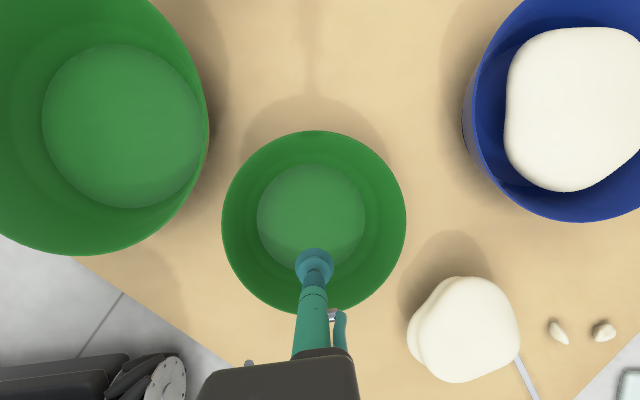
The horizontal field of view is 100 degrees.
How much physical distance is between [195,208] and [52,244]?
0.607 ft

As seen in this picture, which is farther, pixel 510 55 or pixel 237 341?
pixel 237 341

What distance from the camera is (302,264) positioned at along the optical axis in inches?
8.25

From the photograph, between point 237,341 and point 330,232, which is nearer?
point 330,232

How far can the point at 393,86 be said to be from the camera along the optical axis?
1.443 feet

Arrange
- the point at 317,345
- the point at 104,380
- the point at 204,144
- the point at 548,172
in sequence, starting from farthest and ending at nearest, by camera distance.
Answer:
the point at 104,380 → the point at 548,172 → the point at 204,144 → the point at 317,345

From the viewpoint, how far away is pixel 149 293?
48.2 cm

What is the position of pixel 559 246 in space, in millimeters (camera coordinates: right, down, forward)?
(426, 83, 476)

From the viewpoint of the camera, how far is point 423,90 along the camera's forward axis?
44.1 centimetres

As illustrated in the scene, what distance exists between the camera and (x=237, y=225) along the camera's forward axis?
0.39m

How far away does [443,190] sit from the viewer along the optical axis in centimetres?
46.2

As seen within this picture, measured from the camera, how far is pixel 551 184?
1.246ft

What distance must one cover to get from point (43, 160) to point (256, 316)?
1.433 ft

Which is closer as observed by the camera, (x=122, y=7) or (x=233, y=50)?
(x=122, y=7)

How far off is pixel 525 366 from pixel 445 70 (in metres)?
0.56

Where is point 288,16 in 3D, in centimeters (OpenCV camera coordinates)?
(-5.0, -29.1, 42.5)

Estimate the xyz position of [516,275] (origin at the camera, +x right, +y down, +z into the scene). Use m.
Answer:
(0.355, 0.136, 0.483)

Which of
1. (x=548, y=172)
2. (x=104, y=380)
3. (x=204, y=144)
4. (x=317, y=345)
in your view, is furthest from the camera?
(x=104, y=380)

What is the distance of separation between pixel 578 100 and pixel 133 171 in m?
0.66

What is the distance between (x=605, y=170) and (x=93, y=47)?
0.78m

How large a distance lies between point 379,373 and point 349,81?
1.739 ft

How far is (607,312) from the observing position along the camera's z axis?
493mm

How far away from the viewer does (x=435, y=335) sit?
409mm
